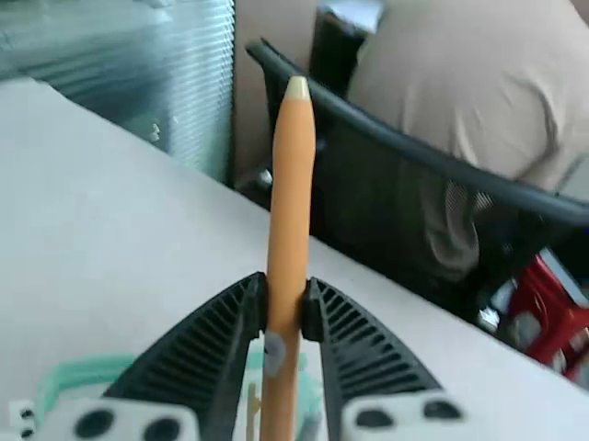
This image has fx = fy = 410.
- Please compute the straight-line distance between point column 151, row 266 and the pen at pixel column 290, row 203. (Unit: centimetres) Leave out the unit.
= 40.1
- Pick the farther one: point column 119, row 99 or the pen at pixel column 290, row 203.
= point column 119, row 99
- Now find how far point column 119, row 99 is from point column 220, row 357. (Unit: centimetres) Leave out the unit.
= 109.1
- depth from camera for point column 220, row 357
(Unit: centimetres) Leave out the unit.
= 9.3
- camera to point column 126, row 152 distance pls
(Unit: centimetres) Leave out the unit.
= 61.9
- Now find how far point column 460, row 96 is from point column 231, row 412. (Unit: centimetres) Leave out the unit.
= 54.1
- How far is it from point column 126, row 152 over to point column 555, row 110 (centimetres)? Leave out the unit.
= 59.1
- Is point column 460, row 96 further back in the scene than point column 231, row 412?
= Yes
